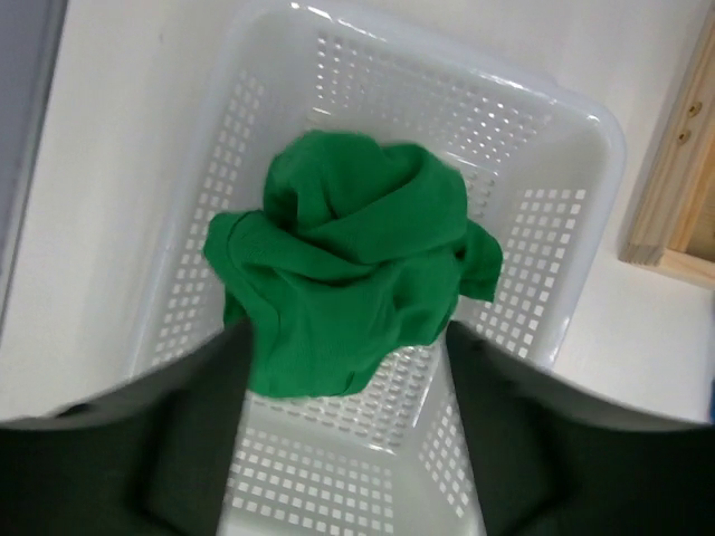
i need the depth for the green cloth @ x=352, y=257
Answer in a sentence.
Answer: In camera coordinates, the green cloth @ x=352, y=257 has a depth of 28 cm.
